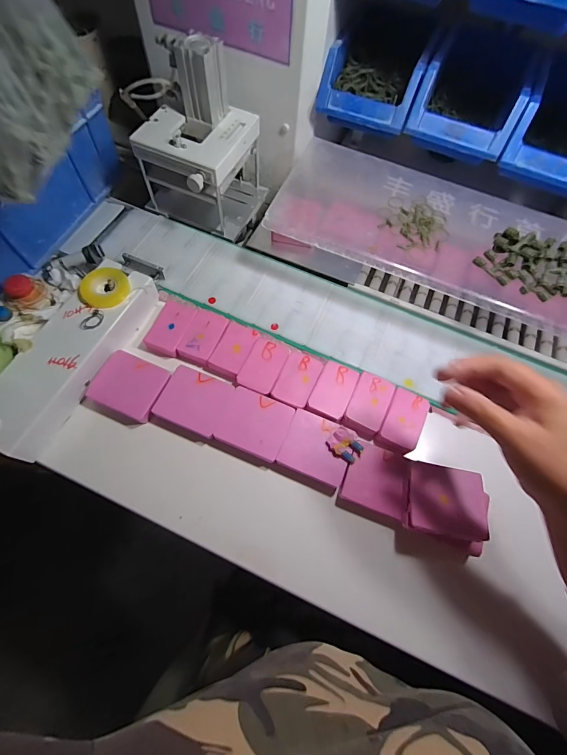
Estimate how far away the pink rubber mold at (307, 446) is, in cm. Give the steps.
Endpoints: (283, 441), (347, 468)
Physical size ≈ 8.0 cm
Size in pixels = √((347 − 283)² + (468 − 441)²) = 69 px
Focal length ≈ 340 px
Depth = focal length × physical size ÷ size in pixels = 340 × 8.0 ÷ 69 = 39.4 cm
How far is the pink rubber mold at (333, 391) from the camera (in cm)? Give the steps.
Endpoints: (343, 365), (321, 416)
Physical size ≈ 6.9 cm
Size in pixels = √((343 − 321)² + (416 − 365)²) = 56 px
Depth = focal length × physical size ÷ size in pixels = 340 × 6.9 ÷ 56 = 41.9 cm
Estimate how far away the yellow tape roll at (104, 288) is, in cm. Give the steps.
Endpoints: (77, 289), (131, 289)
Physical size ≈ 6.7 cm
Size in pixels = 131 − 77 = 54 px
Depth = focal length × physical size ÷ size in pixels = 340 × 6.7 ÷ 54 = 42.2 cm
